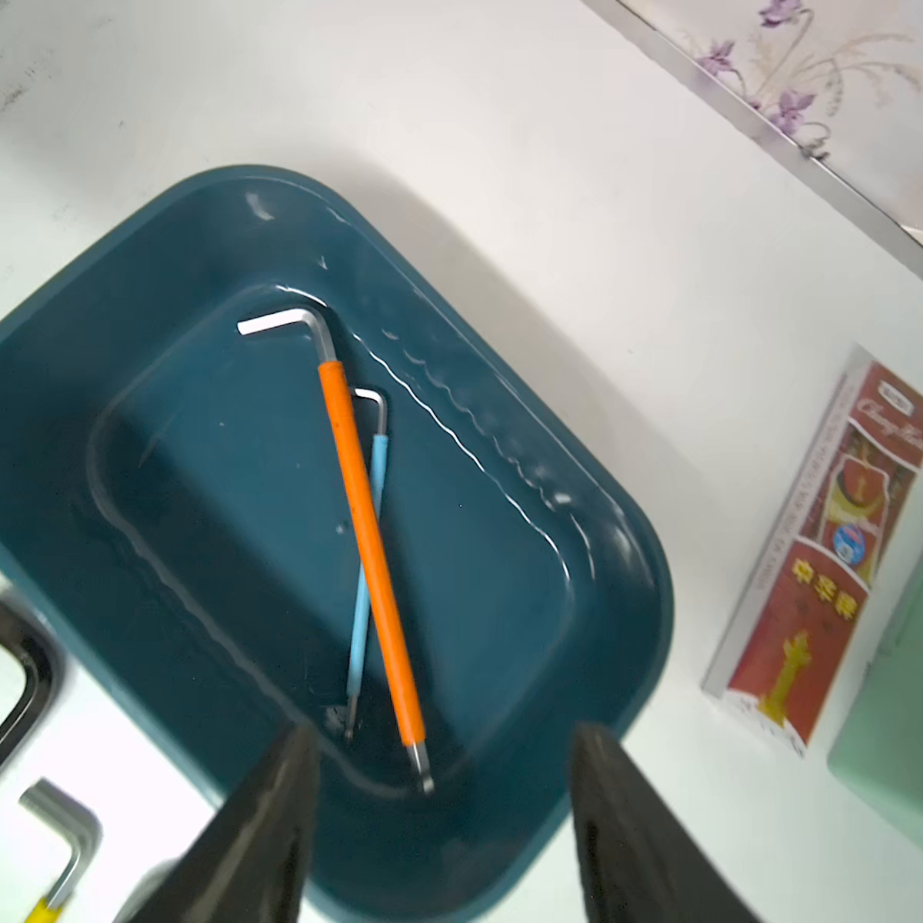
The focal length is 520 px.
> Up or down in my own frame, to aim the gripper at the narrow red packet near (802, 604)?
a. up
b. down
b.
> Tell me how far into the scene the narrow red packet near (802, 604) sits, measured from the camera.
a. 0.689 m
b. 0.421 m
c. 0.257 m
c.
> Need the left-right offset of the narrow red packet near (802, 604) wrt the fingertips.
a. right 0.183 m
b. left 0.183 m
a.
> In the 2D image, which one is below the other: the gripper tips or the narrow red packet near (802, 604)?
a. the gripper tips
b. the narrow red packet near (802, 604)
a.
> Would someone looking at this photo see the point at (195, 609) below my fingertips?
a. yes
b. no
b.
